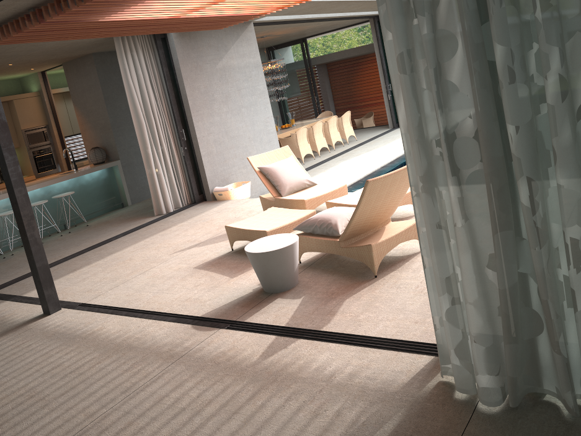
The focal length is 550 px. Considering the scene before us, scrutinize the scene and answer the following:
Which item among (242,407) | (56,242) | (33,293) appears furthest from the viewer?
(56,242)

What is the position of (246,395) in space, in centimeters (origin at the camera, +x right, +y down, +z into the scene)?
(-25, 100, 322)

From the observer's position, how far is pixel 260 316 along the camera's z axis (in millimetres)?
4284

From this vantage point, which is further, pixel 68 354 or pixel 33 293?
pixel 33 293

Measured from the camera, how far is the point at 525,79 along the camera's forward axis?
216 centimetres

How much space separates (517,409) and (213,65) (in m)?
8.03

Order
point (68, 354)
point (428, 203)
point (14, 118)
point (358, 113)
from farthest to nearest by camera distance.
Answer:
point (358, 113)
point (14, 118)
point (68, 354)
point (428, 203)

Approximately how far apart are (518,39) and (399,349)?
6.39ft

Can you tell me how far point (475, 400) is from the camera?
2750 mm

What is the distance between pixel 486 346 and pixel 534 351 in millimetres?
237

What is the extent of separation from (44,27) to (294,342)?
4262 mm

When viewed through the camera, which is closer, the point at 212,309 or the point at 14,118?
the point at 212,309

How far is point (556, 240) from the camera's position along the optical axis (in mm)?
2424

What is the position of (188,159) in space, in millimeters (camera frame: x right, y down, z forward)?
(-1718, -985, 9187)

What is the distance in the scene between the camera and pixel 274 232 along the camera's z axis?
5.59m

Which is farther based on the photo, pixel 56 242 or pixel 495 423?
pixel 56 242

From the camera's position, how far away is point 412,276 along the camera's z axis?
441 centimetres

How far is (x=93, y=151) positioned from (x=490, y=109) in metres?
9.29

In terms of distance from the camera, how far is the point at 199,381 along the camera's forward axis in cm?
348

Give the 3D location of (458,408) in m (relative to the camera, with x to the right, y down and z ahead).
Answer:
(0.80, 0.90, 2.72)

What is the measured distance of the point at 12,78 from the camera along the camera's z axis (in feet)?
36.8

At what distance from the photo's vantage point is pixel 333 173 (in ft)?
36.2

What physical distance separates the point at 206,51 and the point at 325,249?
224 inches
